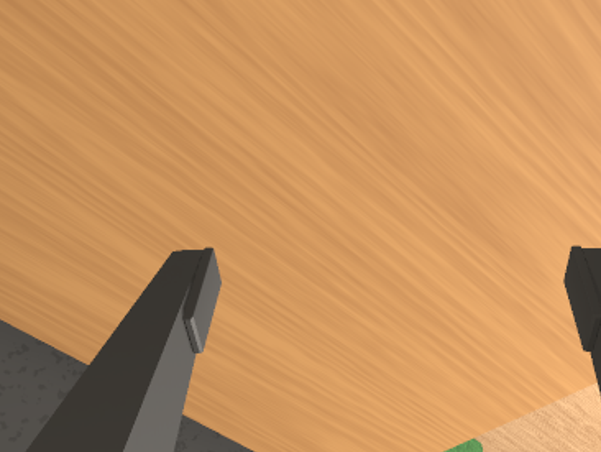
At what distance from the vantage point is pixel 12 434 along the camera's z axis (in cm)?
62.2

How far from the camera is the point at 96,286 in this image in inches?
24.04

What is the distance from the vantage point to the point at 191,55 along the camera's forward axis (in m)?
0.441

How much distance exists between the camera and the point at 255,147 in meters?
0.487

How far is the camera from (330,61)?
1.417ft

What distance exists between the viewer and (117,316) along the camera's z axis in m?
0.636

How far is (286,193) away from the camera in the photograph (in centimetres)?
51.4

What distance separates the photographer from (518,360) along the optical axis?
2.058 feet

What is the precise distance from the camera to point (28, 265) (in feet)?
1.968
